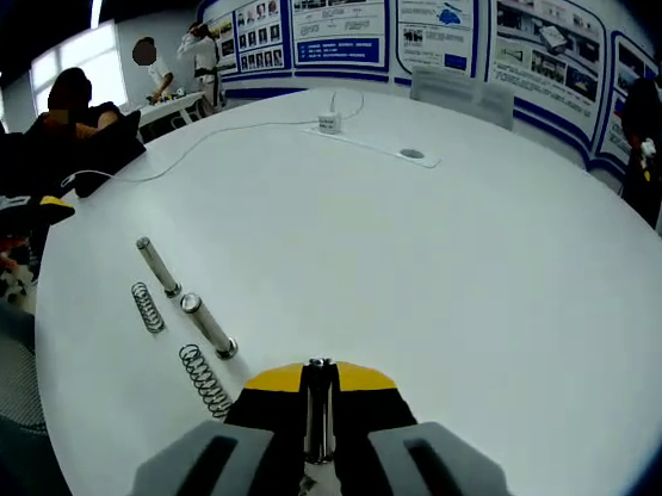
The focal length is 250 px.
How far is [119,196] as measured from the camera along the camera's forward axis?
1.073 ft

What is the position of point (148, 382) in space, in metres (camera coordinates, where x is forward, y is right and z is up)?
(0.124, -0.128, -0.096)

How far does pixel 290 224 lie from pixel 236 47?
12.705 feet

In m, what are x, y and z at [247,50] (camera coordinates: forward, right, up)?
(2.482, -1.098, 2.674)

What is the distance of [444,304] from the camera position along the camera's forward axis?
0.18m

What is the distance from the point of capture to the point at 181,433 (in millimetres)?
103

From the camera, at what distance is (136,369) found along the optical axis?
129 mm

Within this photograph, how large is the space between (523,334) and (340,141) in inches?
15.84

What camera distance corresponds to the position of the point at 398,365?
0.14 meters

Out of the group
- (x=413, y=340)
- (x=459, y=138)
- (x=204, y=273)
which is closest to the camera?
(x=413, y=340)

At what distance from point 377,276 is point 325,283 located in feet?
0.14

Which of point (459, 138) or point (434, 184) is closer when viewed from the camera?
point (434, 184)

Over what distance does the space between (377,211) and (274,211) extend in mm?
110

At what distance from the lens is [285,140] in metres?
0.44

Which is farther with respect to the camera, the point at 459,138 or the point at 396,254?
the point at 459,138

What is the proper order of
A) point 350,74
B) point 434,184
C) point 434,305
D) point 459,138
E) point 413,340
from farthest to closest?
point 350,74 → point 459,138 → point 434,184 → point 434,305 → point 413,340

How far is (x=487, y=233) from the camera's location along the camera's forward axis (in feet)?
0.78

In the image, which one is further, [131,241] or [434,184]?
[434,184]

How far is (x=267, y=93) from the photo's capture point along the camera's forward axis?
9.234 ft

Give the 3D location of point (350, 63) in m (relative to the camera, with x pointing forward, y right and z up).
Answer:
(1.916, 0.199, 1.745)

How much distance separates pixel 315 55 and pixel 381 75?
2.614 ft

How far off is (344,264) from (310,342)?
7.5 centimetres

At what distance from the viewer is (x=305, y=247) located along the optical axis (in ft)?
0.74
